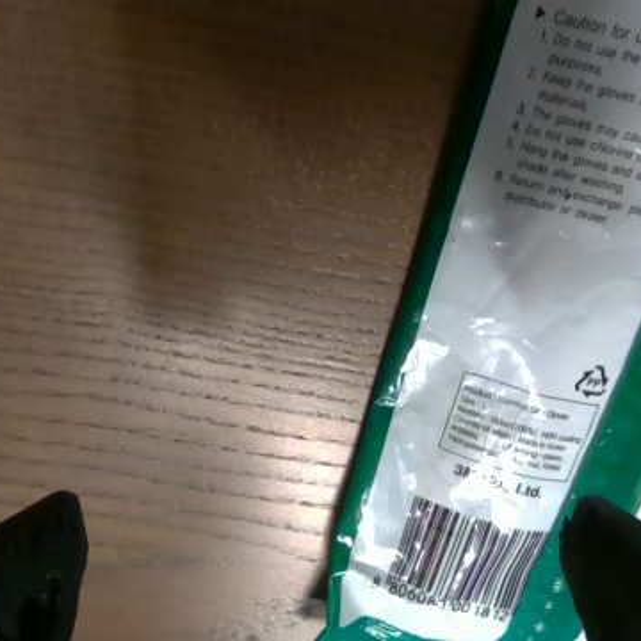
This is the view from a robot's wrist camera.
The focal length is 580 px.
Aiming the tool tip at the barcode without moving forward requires 39 millimetres right and 51 millimetres down.
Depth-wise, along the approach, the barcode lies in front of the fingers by 38 millimetres.
